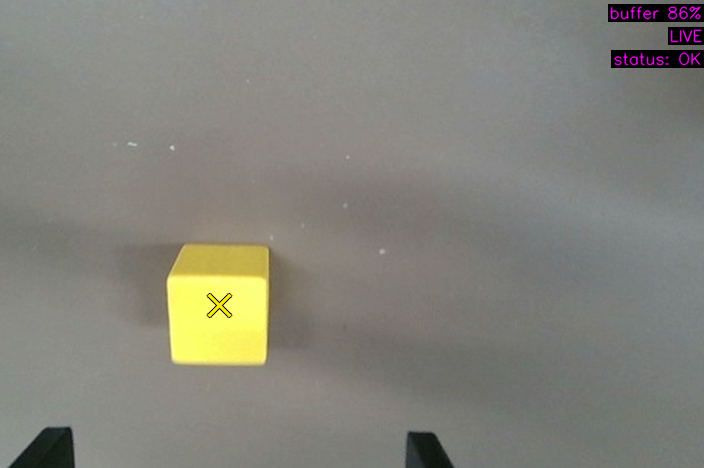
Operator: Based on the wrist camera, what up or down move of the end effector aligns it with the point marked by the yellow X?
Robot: Up: 1.3cm
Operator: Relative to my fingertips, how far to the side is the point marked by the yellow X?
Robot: Left: 1.9cm
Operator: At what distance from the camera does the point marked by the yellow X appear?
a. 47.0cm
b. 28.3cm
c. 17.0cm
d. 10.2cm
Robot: b
